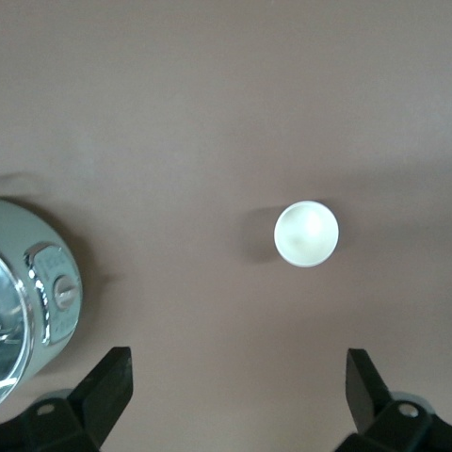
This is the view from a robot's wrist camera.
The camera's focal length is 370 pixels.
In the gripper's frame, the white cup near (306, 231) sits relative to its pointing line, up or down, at 32 mm up.
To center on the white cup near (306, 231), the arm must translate right.
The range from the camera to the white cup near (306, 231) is 490 mm.
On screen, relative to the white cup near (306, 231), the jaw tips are lower.
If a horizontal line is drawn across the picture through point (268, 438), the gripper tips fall above it.
